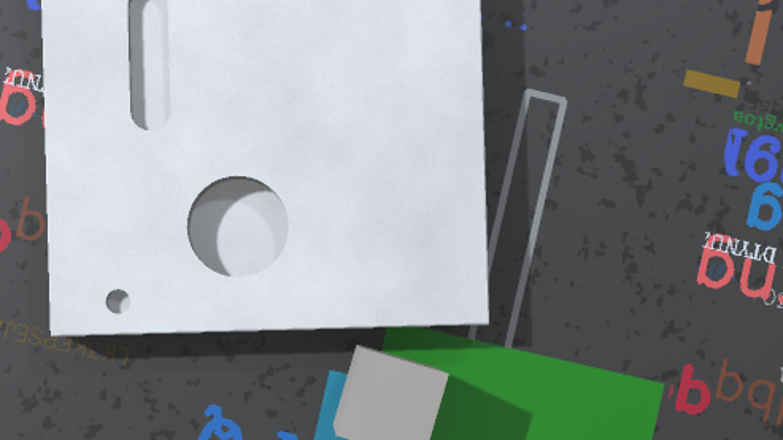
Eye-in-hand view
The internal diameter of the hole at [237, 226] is 3 cm.
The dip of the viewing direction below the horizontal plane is 83 deg.
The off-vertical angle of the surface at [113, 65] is 90 deg.
